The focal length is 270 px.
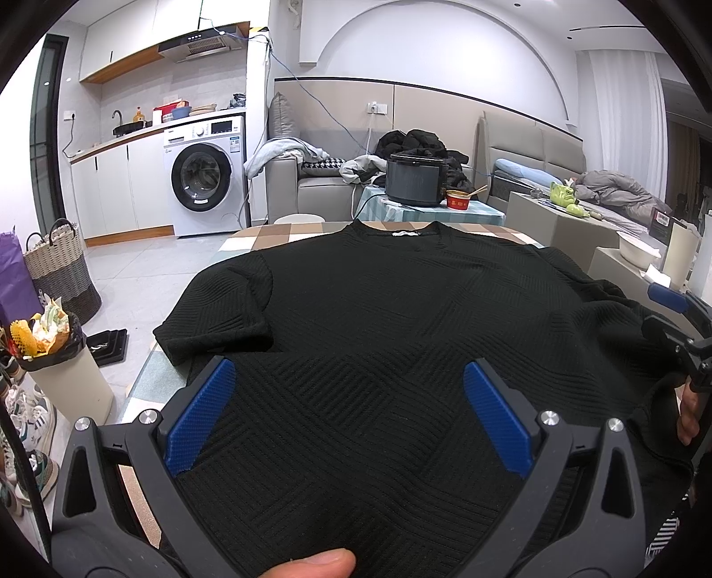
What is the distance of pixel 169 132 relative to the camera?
1.445 meters

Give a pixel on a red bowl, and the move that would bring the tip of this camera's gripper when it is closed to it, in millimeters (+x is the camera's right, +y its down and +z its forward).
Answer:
(459,200), offset (505, -395, 1001)

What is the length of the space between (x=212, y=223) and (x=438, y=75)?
2.418 metres

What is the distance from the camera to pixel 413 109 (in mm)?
2137

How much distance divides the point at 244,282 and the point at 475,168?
2.814m

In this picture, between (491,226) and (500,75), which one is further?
(500,75)

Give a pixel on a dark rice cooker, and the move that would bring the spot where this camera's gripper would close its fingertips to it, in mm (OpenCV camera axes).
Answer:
(416, 182), offset (298, -452, 967)

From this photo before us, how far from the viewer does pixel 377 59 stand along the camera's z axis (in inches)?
74.01

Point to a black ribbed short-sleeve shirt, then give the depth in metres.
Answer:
(401, 307), 0.302 metres

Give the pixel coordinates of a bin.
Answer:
(58,355)

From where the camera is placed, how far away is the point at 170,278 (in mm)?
1296

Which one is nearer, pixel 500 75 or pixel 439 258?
pixel 439 258

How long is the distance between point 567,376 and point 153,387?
0.385 metres

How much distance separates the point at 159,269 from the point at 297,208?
95.2 centimetres

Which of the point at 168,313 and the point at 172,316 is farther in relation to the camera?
the point at 168,313

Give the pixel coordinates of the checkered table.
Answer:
(272, 235)

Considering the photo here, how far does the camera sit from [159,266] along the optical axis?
142.2 centimetres

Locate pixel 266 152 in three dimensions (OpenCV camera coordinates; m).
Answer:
(-0.479, -0.764, 1.474)

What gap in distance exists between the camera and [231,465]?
0.132 meters

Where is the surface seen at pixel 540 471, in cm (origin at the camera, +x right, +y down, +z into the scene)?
(4.7, 4.6, 4.1)

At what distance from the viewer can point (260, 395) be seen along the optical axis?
175mm

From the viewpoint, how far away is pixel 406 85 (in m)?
2.019
